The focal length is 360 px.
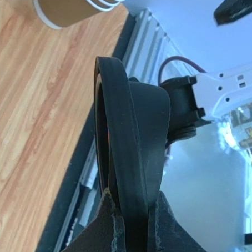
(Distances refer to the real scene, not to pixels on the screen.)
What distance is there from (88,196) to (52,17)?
0.259 meters

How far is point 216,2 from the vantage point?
761 millimetres

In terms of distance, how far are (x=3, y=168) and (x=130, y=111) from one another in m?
0.335

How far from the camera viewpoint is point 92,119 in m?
0.563

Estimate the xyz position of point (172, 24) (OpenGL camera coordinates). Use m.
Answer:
(0.105, 0.228, -0.828)

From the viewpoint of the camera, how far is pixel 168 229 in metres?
0.096

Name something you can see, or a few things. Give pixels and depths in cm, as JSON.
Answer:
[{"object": "round black lid", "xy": [130, 140], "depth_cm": 11.2}]

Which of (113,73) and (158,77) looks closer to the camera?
(113,73)

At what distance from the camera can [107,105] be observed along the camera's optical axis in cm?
11.8

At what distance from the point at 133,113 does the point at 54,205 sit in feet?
1.212

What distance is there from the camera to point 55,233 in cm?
44.9

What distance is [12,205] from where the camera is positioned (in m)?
0.412

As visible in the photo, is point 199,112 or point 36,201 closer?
point 36,201

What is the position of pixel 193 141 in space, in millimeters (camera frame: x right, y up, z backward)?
(151, -36, -795)

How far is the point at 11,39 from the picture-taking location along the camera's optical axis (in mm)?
481

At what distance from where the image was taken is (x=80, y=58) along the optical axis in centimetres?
58.0

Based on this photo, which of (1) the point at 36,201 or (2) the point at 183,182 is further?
(2) the point at 183,182

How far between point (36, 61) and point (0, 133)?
0.414ft
